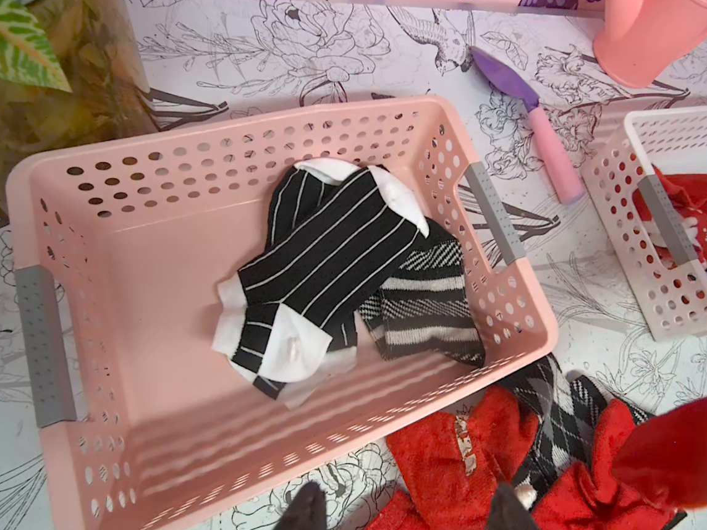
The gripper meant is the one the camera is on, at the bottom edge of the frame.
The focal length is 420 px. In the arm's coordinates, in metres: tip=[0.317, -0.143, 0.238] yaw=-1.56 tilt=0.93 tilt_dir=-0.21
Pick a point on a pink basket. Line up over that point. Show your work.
Pink basket: pixel (144, 293)
Spot straight below the gripper: (321, 485)
Gap right in the image: about -0.138 m
Gap up in the image: about 0.119 m
Image right, in the arm's axes = (cos(yaw), sin(yaw)) = (cos(-1.56), sin(-1.56)) = (0.011, -1.000)
Image up, in the arm's axes = (-sin(yaw), cos(yaw)) = (1.000, 0.011)
Move = gap right * image right + gap up * image up = -0.138 * (0.011, -1.000) + 0.119 * (1.000, 0.011) = (0.117, 0.139) m
Goal = tip + move = (0.317, -0.143) + (0.117, 0.139) = (0.434, -0.004) m
Length of the move = sqrt(0.117^2 + 0.139^2) = 0.182 m
Already lined up (within 0.02 m)? 0.182 >= 0.02, so no
